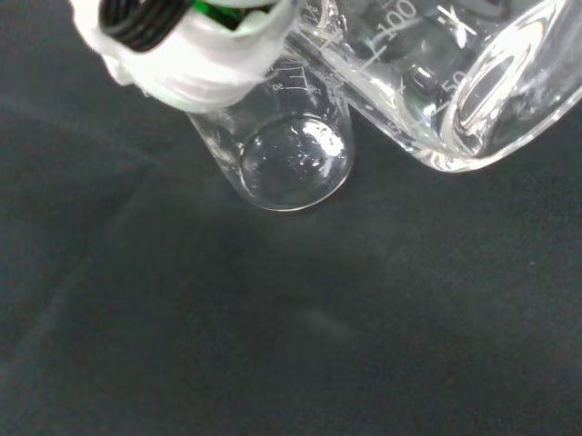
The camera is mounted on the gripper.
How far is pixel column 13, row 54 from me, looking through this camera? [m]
It's roughly 0.367 meters from the lens.
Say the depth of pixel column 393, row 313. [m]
Maybe 0.219 meters.
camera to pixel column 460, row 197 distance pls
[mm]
238 millimeters, roughly.
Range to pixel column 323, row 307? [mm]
Approximately 227 millimeters.
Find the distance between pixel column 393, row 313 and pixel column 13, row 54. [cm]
About 30.5 centimeters, straight-line.
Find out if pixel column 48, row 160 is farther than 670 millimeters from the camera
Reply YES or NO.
NO
